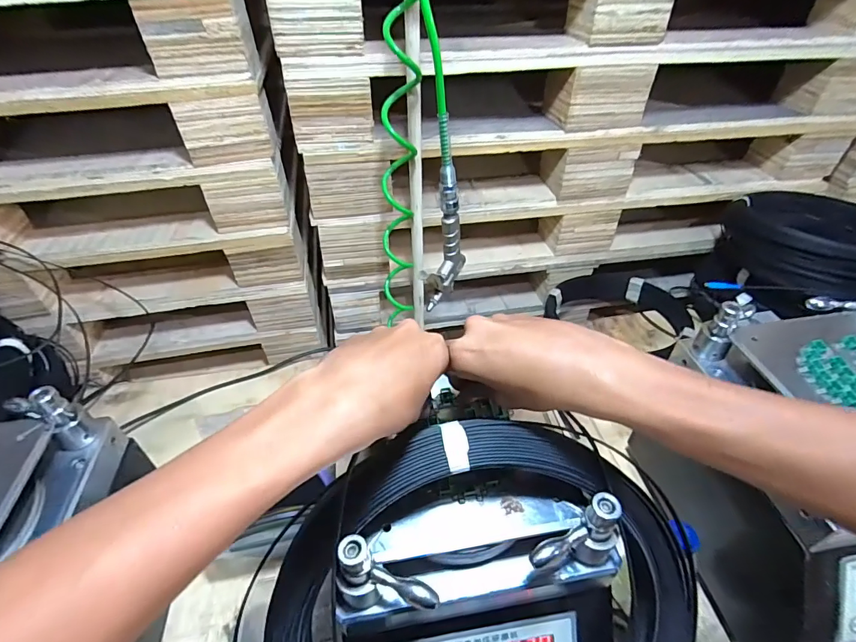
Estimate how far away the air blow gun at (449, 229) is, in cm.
54.7
